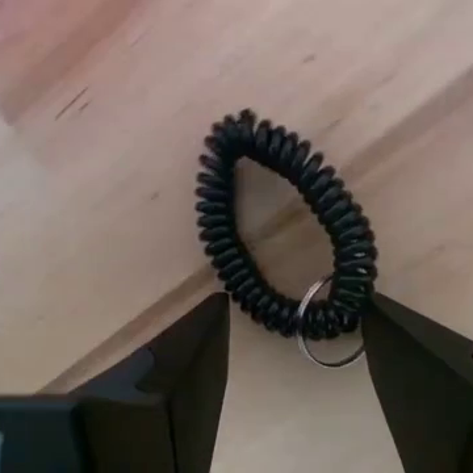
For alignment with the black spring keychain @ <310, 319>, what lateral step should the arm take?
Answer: right: 0.1 inches
